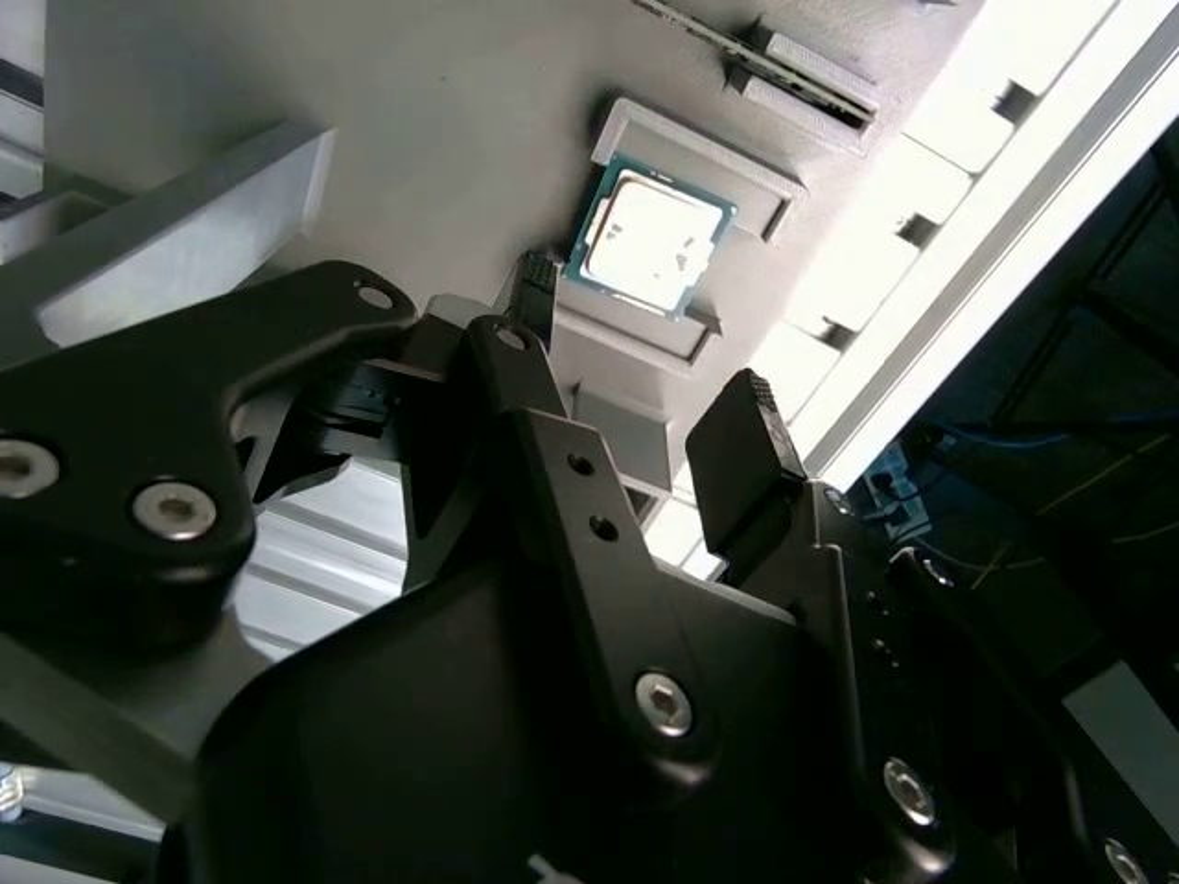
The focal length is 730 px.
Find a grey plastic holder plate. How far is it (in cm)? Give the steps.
Position in the image: (767, 197)
Endpoints: (605, 127), (792, 214)
Apparent size = √((792 - 605)² + (214 - 127)²) = 206 px
True size ≈ 5.6 cm
Depth = focal length × true size / apparent size = 730 × 5.6 / 206 = 19.8 cm
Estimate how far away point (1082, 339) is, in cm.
109.7
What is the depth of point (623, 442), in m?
0.230
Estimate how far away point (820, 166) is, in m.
0.205
